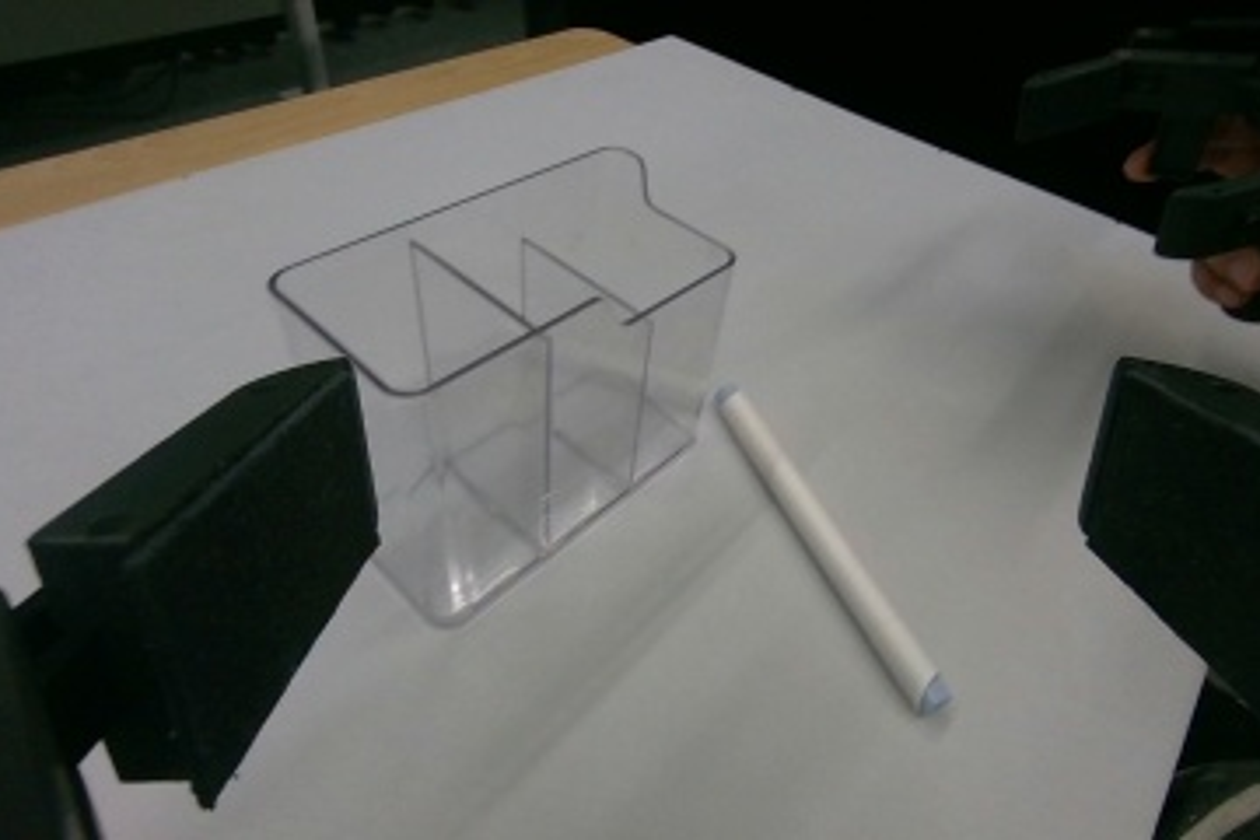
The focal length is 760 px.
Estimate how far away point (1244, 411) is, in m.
0.07
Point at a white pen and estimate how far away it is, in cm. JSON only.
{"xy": [897, 645], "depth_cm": 23.7}
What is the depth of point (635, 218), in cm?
26.7
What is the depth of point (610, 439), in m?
0.25
